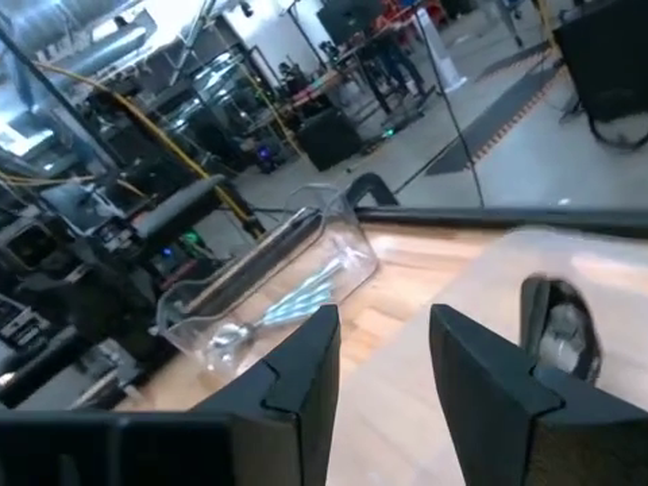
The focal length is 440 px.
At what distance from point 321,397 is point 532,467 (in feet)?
0.109

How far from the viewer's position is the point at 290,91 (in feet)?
15.156

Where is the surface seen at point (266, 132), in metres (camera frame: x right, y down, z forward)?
(-0.608, -1.180, 4.729)

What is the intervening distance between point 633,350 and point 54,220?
0.612 metres

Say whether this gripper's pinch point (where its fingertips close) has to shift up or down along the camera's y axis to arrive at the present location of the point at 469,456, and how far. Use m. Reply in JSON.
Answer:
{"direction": "down", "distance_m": 0.022}

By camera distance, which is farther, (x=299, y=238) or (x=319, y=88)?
(x=319, y=88)

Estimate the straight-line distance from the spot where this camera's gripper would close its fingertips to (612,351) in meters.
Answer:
0.225

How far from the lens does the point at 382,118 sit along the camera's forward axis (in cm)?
458.4

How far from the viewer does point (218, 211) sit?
1232 millimetres

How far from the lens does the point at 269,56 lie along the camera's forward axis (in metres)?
4.558

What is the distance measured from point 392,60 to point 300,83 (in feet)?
3.213

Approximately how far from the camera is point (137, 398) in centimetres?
66.0

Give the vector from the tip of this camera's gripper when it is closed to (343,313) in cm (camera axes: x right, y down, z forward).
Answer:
(0.6, 6.2, 38.8)

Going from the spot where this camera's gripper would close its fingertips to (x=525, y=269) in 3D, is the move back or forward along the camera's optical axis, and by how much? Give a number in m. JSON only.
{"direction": "forward", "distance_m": 0.253}

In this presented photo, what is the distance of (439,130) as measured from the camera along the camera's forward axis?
3745mm

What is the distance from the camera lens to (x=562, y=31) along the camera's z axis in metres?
1.999

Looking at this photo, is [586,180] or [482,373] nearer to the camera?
[482,373]

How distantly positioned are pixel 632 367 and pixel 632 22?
2.232 meters

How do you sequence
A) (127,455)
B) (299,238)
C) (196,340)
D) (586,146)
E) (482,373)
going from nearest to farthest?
(127,455) < (482,373) < (196,340) < (299,238) < (586,146)

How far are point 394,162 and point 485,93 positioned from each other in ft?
3.447

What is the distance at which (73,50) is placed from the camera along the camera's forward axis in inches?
162.48

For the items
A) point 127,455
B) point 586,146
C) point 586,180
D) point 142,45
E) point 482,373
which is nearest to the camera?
point 127,455

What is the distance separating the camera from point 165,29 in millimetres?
4393

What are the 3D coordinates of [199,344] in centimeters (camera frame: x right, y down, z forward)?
(-19.1, 15.7, 68.2)

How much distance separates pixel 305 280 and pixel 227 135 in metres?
4.335

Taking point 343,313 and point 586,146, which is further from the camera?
point 586,146

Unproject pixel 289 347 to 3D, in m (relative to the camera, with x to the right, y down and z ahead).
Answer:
(-0.006, 0.019, 0.079)
